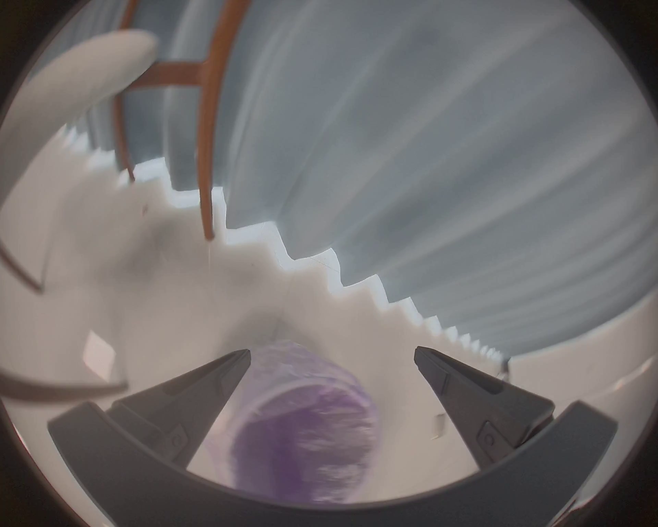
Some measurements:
Say whether the spot at (411, 394) sits closer to the lens than the spot at (173, 344) does.
No.
Check if the spot at (313, 162) is closer to camera than the spot at (280, 238).
Yes.
I need to know which is nearer the camera, the spot at (222, 160) or the spot at (357, 238).
spot at (222, 160)
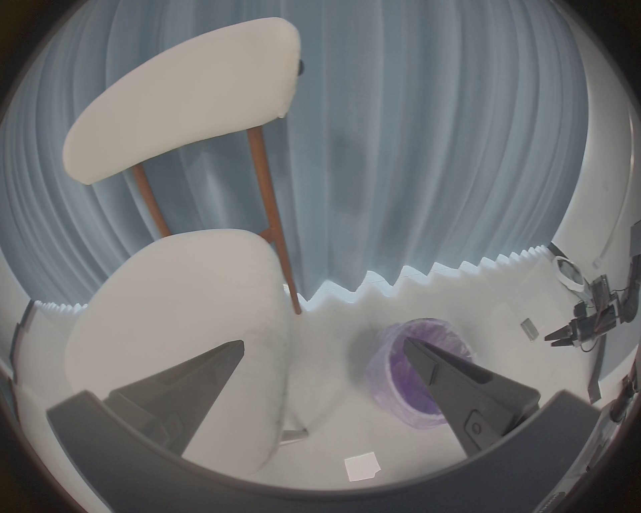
Say whether the spot at (279, 178) sits closer to the lens than the spot at (364, 269) does.
Yes.
Check if the spot at (182, 288) is closer to camera than the spot at (235, 324).
No.
I need to know which is nearer the camera, the spot at (306, 117) or the spot at (330, 364).
spot at (306, 117)
